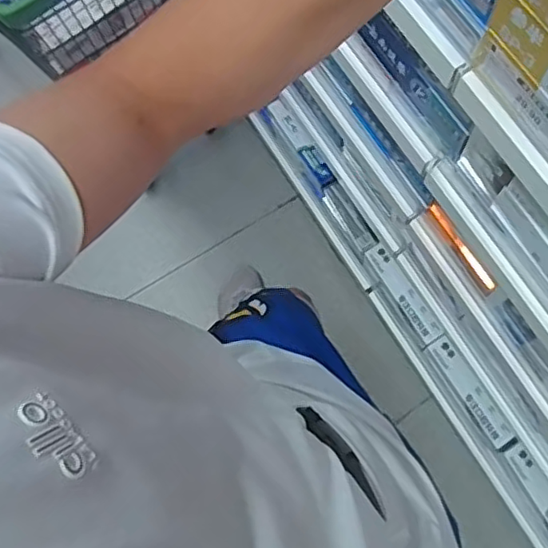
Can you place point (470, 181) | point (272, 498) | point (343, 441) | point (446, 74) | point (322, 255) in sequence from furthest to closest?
point (322, 255)
point (470, 181)
point (446, 74)
point (343, 441)
point (272, 498)

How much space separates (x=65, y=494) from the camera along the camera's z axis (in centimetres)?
23.4

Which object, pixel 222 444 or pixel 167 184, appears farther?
pixel 167 184

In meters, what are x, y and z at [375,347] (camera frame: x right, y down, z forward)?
(0.243, 0.169, 1.458)

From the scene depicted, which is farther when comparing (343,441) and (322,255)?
(322,255)

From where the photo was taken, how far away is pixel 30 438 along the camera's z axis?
23.8 centimetres

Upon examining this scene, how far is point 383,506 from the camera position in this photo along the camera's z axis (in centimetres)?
47.8

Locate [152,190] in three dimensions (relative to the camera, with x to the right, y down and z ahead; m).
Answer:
(-0.307, -0.222, 1.624)

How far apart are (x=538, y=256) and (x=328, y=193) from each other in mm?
700

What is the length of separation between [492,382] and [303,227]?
0.613 m

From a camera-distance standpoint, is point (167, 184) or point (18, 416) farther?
point (167, 184)

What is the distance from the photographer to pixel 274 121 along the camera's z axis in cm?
137.8

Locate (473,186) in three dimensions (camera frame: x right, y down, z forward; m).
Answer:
(0.239, -0.105, 0.705)

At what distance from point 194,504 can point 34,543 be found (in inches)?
3.36

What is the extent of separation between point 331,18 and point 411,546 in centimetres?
38.0

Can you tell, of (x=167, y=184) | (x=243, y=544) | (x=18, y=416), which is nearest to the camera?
(x=18, y=416)

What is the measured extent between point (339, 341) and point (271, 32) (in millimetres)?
1188

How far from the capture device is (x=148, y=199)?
163.2cm

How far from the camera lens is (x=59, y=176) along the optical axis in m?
0.305

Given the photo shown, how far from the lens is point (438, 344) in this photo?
122.1 centimetres

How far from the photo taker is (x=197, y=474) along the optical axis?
1.022ft

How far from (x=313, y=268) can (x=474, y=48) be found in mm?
980

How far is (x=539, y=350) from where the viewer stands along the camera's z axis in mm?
828
